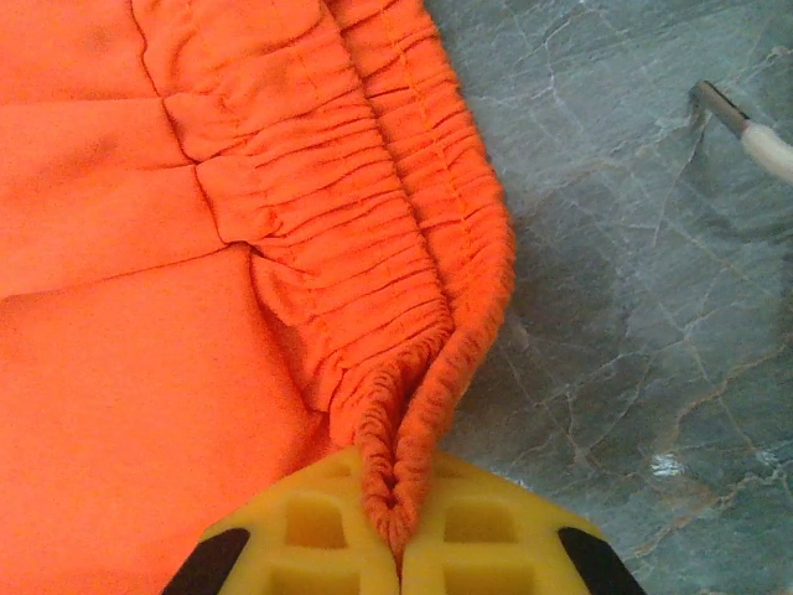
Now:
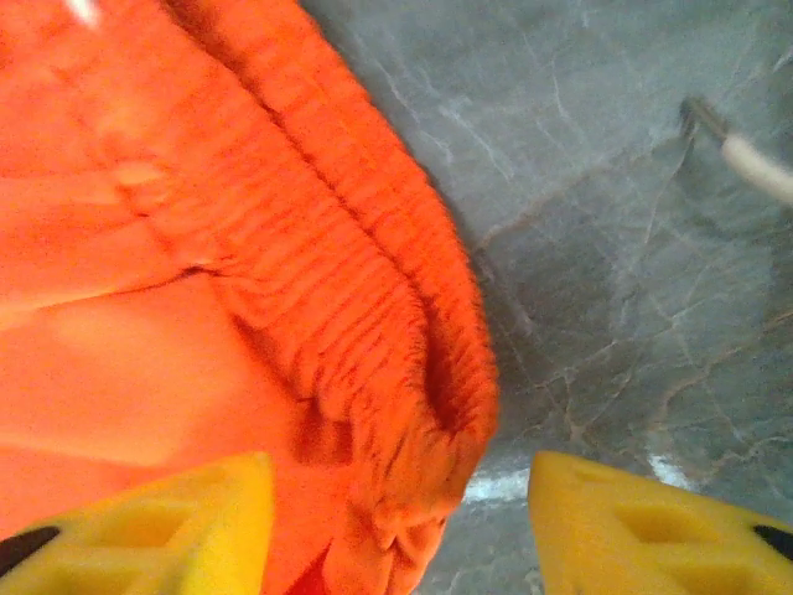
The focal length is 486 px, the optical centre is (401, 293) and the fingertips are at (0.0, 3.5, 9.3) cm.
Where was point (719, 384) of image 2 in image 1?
[737, 401]
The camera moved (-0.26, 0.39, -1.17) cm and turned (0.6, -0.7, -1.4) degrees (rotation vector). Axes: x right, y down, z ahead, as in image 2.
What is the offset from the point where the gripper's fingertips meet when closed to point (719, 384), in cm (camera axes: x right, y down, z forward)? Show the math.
In image 1: (737, 401)
Lens distortion: small
With the camera's turn undone = (737, 401) rotated by (-0.6, 0.7, 1.4) degrees = (744, 416)
Disparity in y = 416 − 384 = 32 px
Pixels from centre = 416 − 293 = 123 px
Depth = (focal length × move down − pixels from centre × move ahead) / disparity = (486 × 0.39 − 123 × (-1.17)) / 32 = (189.54 − (-143.91)) / 32 = 333.45 / 32 = 10.4 cm
Right of the camera = (x − centre x) × depth / focal length = (719 − 401) × 10.4 / 486 = 6.8 cm
Down from the camera = (y − centre y) × depth / focal length = (384 − 293) × 10.4 / 486 = 1.9 cm
Offset = (right, down, depth) − fingertips = (6.8, 1.9, 10.4) − (0.0, 3.5, 9.3) = (6.8, -1.6, 1.1) cm
Between the fingers? no
